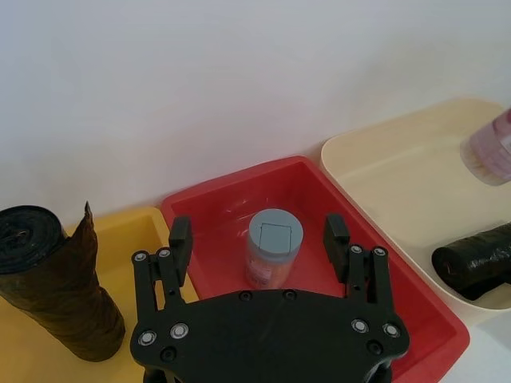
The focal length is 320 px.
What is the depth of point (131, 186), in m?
0.299
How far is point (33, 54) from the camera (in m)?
0.193
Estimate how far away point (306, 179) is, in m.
0.372
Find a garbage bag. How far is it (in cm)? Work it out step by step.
Location: (474, 262)
Edge pixels: (468, 236), (488, 292)
Size in the image = √((488 - 468)² + (292 - 236)²) = 59 px
Physical size ≈ 6.4 cm
Depth = focal length · physical size / size in the image = 320 · 6.4 / 59 = 34.7 cm
